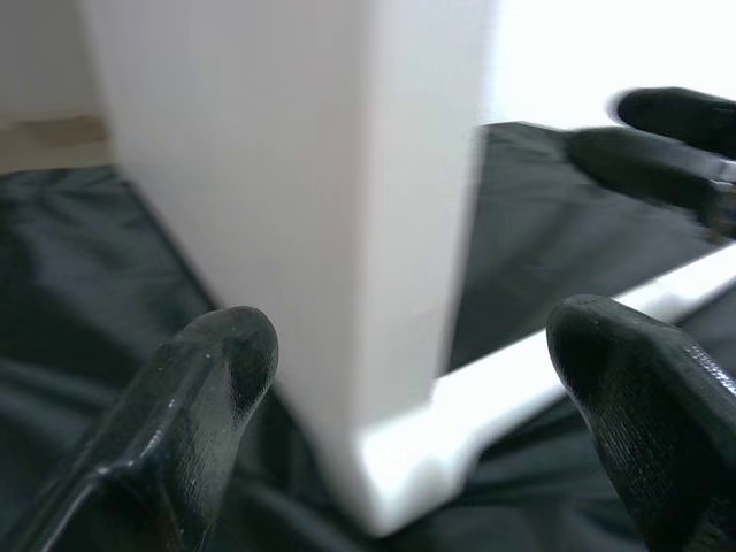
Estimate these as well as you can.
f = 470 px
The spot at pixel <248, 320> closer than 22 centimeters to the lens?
yes
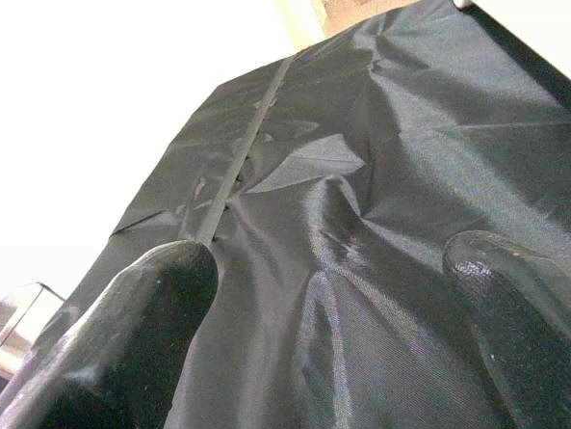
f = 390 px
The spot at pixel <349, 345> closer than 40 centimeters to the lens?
yes
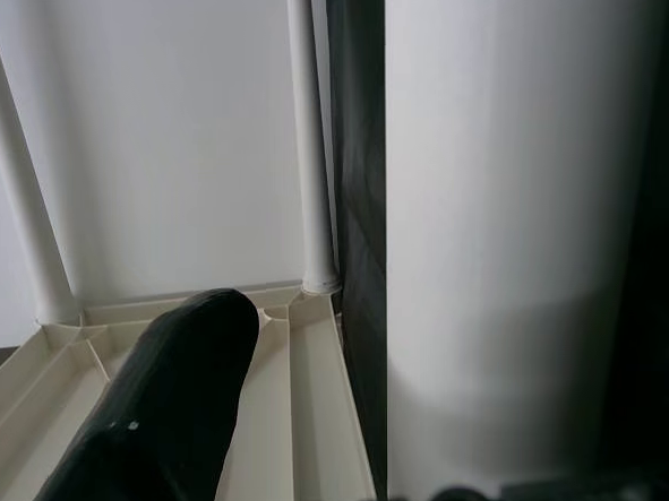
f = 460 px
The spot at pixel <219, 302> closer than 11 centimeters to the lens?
yes
